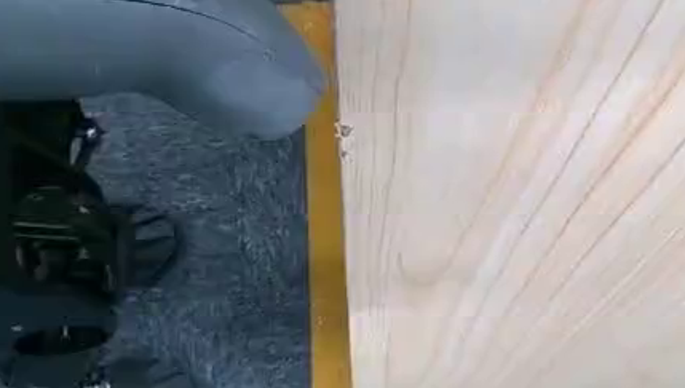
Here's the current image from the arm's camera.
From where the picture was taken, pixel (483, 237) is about 23 centimetres away.
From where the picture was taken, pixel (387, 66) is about 15 centimetres away.
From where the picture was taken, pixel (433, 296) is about 29 centimetres away.
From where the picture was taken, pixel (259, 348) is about 80 centimetres away.
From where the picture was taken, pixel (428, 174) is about 19 centimetres away.
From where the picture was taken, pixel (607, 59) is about 15 centimetres away.
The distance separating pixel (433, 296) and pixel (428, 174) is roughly 11 centimetres.
